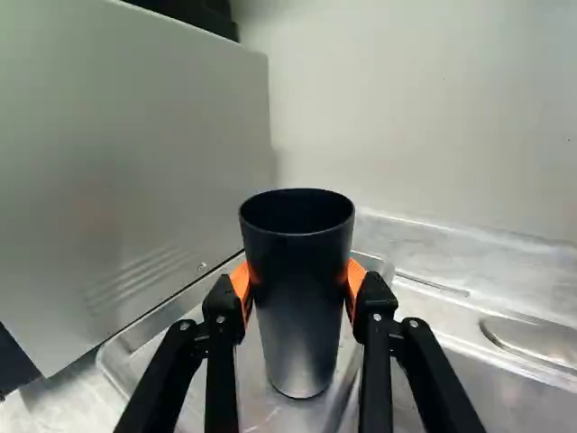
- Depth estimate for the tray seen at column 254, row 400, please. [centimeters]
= 19.8
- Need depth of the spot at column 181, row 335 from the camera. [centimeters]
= 11.5
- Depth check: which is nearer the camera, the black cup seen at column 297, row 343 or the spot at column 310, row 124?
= black cup seen at column 297, row 343
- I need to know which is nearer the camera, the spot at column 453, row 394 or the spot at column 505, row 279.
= spot at column 453, row 394
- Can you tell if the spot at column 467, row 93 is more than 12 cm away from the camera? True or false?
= True.
